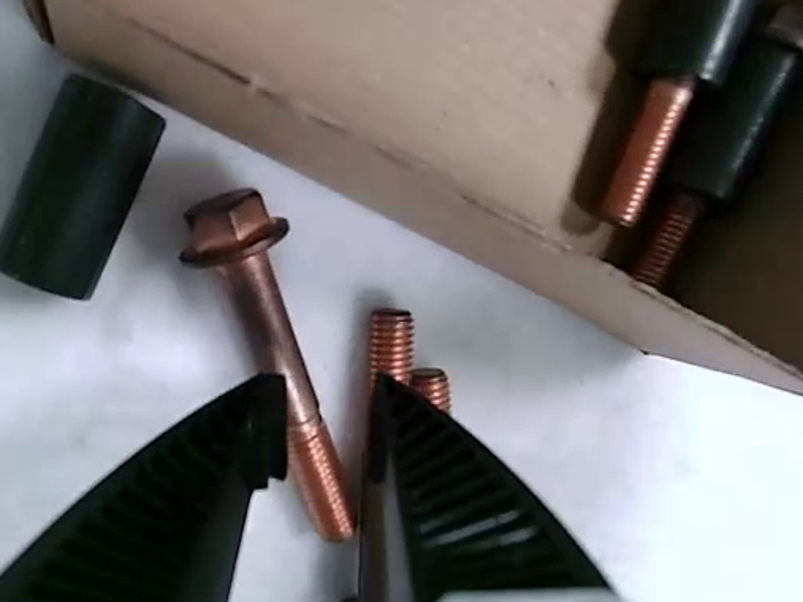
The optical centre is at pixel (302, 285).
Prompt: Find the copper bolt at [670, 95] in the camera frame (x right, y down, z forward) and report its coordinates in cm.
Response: 7.5, -3.9, 14.8

